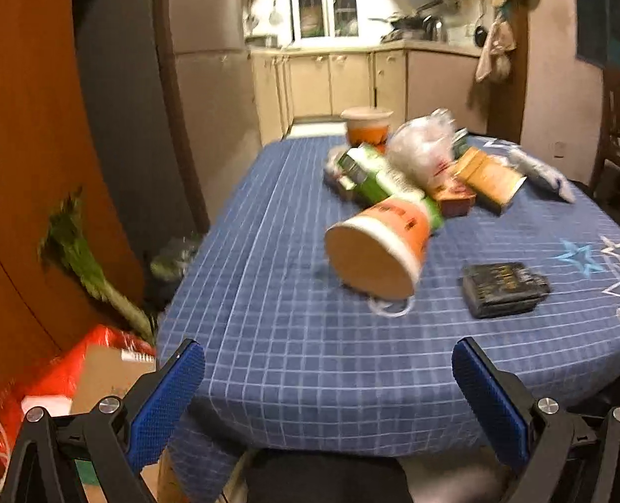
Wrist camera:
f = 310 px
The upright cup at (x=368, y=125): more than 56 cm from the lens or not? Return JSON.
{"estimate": false}

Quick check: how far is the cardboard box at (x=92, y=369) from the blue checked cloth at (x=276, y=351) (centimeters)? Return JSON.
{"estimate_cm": 37.1}

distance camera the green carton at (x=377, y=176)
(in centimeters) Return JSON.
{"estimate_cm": 34.3}

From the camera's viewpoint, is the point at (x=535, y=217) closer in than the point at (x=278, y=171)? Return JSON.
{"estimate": true}

